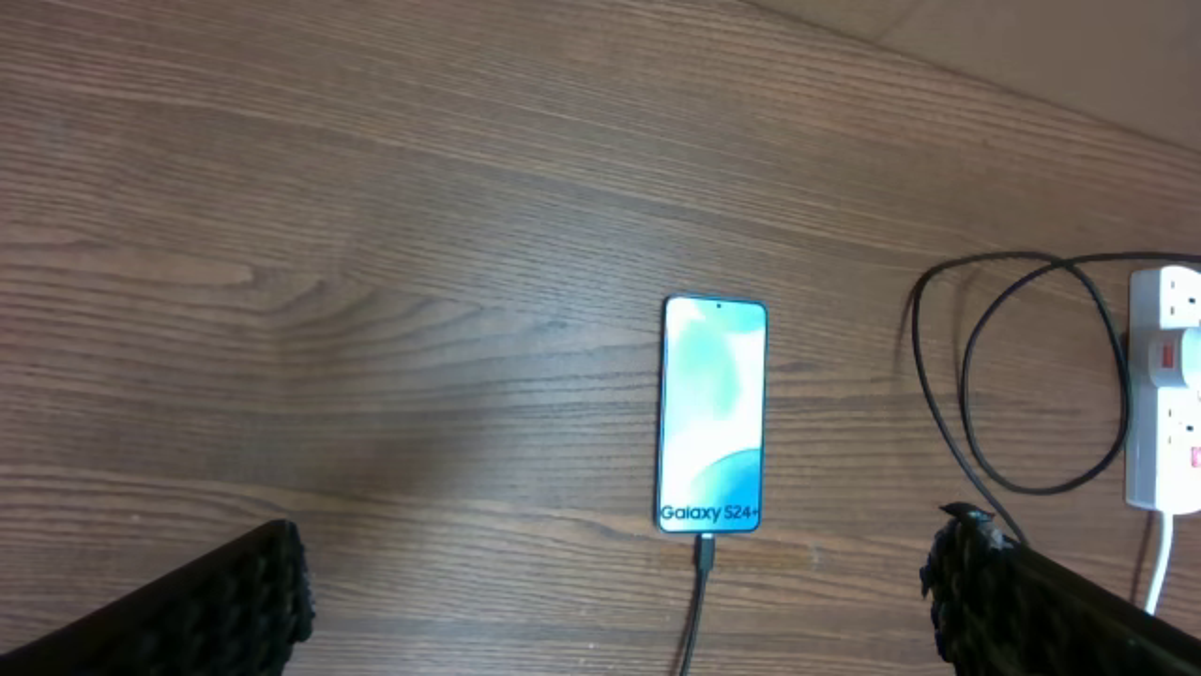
Question: The phone — real length? Answer in a sentence.
Answer: The actual length of the phone is close to 15.6 cm.

Question: The phone is how far from the camera? Answer in a sentence.
Answer: The distance between the camera and the phone comes out to 41.5 cm.

